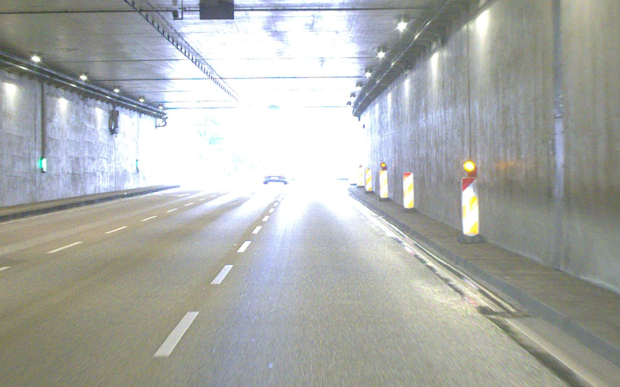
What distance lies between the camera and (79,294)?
14296 mm

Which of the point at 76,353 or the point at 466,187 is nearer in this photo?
the point at 76,353

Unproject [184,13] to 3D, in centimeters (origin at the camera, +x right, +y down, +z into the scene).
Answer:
(-288, -410, 2865)

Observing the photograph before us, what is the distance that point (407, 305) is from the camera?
13.8 metres

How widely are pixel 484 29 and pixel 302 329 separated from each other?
1361 centimetres

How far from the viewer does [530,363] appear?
9.80 m

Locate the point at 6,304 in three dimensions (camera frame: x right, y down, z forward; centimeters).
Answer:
(-320, 116, 1318)

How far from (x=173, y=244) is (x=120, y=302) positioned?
954 centimetres

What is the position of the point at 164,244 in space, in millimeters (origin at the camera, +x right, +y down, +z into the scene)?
(-2697, 946, 23249)

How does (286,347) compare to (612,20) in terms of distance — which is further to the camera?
(612,20)

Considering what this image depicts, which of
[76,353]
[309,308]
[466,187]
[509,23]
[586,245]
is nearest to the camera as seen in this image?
[76,353]

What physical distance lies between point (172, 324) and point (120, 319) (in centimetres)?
62

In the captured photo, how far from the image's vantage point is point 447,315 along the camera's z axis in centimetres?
1284

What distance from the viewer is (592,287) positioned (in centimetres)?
1406

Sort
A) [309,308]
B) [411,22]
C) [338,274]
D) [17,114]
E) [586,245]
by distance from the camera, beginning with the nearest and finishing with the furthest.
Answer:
[309,308] < [586,245] < [338,274] < [411,22] < [17,114]

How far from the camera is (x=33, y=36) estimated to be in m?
35.0

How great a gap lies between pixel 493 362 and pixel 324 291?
211 inches

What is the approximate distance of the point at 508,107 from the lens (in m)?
21.4

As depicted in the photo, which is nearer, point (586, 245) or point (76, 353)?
point (76, 353)

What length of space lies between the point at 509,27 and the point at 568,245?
6.09m

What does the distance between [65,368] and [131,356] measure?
66 centimetres

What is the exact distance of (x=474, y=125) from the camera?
2581 cm

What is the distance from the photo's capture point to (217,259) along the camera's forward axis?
1969 centimetres
